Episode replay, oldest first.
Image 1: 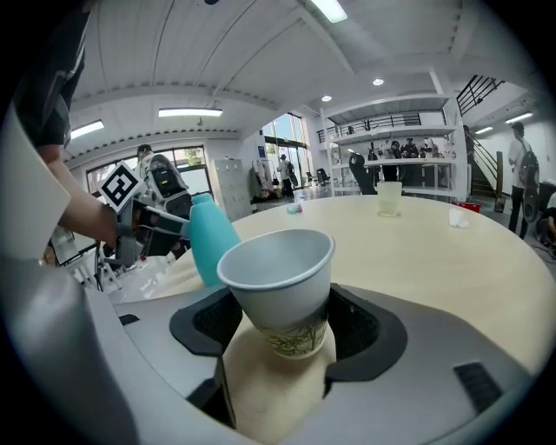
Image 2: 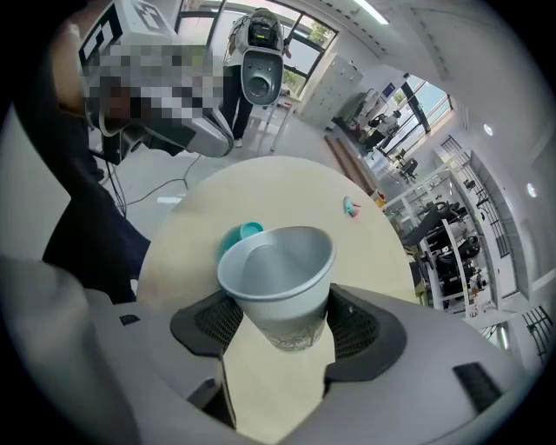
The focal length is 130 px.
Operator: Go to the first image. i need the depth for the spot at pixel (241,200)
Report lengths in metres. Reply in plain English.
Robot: Close to 3.99 metres.
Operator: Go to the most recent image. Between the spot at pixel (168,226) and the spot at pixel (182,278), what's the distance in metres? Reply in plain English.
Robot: I get 0.10 metres.
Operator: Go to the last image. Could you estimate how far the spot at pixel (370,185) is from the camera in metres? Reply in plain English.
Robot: Looks like 2.23 metres.
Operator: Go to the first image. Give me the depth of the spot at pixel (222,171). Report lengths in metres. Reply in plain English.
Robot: Roughly 3.38 metres.
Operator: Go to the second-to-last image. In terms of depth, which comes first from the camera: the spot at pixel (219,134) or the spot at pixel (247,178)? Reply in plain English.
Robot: That would be the spot at pixel (219,134).
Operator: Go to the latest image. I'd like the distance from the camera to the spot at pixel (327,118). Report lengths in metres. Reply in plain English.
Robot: 2.97 metres, roughly.
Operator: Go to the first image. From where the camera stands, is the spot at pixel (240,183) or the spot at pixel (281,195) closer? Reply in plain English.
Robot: The spot at pixel (240,183), by the look of it.
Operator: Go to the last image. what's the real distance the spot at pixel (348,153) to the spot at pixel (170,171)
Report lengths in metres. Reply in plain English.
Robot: Roughly 3.26 metres in a straight line.
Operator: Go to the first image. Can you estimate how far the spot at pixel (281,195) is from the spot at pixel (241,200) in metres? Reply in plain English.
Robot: My estimate is 1.66 metres.
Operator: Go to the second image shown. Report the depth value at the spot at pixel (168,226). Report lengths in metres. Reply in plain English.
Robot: About 0.20 metres.
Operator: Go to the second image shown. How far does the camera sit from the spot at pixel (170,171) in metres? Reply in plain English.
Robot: It's roughly 1.09 metres from the lens.
